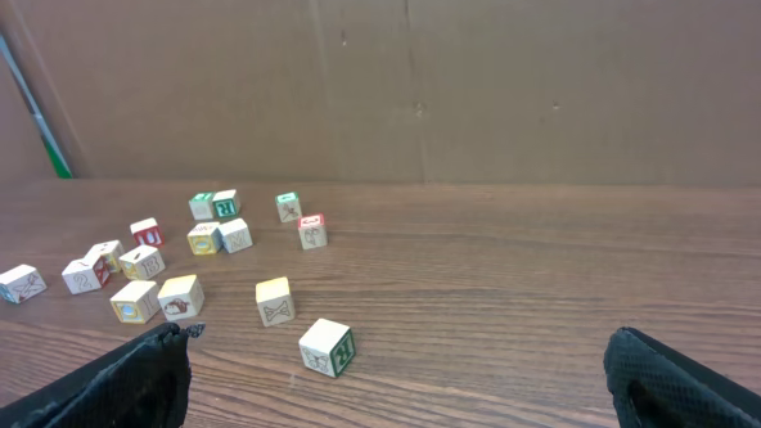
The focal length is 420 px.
Sliding the pale wooden cube @ column 327, row 342 toward the plain cube @ column 181, row 298? Push it right or left, as the camera sees it?
Answer: Left
If every pixel's x were replaced by width minus x, which side would the yellow-faced cube @ column 135, row 305 land on, left or right?
Answer: Right
In image pixel coordinates, with x growing rightward, does the plain cube @ column 181, row 298 have a larger x value than the pale wooden cube @ column 327, row 342?
Answer: No
